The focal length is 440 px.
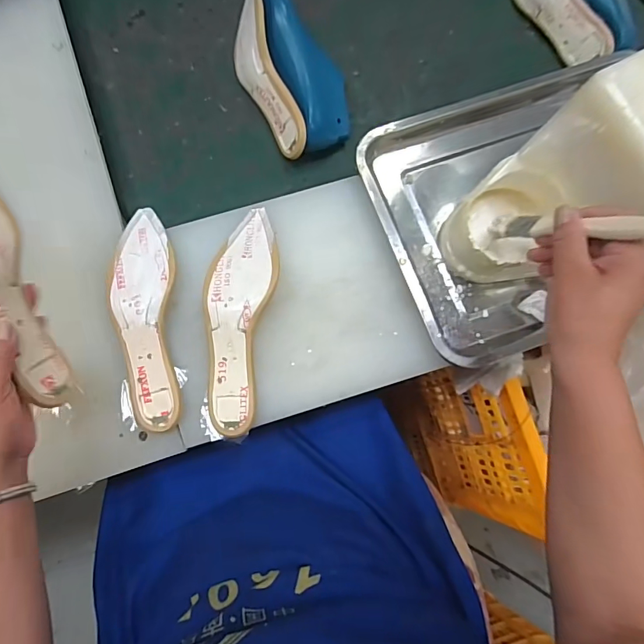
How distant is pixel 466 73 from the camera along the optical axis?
2.196ft

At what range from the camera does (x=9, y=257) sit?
0.337 metres

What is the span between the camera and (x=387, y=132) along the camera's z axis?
0.551 metres

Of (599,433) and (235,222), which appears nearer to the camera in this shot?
(599,433)

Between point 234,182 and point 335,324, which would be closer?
point 335,324

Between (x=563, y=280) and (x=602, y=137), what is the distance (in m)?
0.127

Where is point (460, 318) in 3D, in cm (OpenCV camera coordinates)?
(14.9, 0.0, 52.6)

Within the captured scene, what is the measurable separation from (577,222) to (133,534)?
19.99 inches

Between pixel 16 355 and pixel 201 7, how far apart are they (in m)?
0.556

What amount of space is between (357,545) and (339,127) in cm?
48.2

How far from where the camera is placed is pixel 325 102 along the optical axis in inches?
22.51

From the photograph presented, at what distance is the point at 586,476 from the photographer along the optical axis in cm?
37.3

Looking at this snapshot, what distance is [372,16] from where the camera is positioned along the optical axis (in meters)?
0.657

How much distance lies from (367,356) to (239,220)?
210 mm

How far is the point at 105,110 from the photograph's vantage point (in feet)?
1.809

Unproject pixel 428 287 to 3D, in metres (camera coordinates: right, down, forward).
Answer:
(0.114, -0.036, 0.526)

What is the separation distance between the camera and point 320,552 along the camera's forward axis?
0.369 meters

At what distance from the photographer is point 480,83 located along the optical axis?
0.667m

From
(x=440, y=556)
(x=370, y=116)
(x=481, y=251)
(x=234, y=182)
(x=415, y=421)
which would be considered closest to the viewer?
(x=440, y=556)

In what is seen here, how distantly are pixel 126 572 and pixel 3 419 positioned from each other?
0.676ft

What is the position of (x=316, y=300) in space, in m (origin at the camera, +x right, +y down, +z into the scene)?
(-0.011, -0.021, 0.499)

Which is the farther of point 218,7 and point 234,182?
point 218,7

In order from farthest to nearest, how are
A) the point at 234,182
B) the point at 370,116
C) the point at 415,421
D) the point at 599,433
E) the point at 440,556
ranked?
the point at 415,421, the point at 370,116, the point at 234,182, the point at 440,556, the point at 599,433
